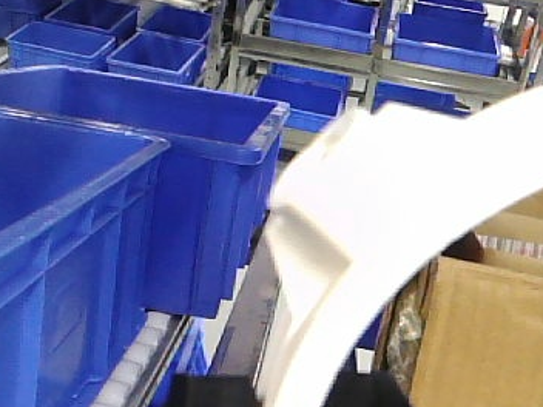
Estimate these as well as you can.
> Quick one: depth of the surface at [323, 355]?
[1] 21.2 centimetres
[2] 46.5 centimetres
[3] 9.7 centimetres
3
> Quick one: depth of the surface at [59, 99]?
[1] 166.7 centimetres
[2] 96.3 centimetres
2
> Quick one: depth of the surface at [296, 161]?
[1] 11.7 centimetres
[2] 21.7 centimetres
1
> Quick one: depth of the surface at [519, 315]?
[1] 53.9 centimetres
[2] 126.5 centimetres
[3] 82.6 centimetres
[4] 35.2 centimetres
4
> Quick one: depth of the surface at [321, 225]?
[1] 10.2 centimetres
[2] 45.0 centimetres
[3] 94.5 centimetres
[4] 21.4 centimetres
1
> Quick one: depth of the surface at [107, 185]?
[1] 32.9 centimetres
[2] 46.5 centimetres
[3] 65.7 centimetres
2
